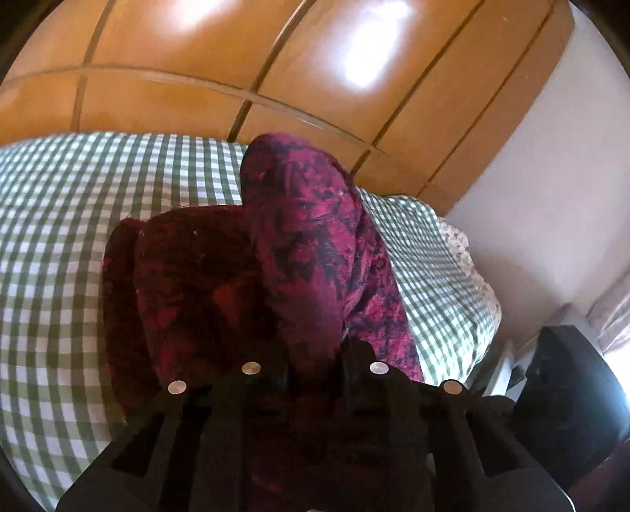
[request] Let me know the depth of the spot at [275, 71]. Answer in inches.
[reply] 14.6
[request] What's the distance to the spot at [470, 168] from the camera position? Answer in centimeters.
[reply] 89.5
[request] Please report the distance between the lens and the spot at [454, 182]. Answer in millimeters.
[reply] 926
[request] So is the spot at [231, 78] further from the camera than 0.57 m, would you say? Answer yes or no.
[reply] no
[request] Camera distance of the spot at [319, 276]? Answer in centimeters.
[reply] 10.0
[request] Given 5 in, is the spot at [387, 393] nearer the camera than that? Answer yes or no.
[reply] yes
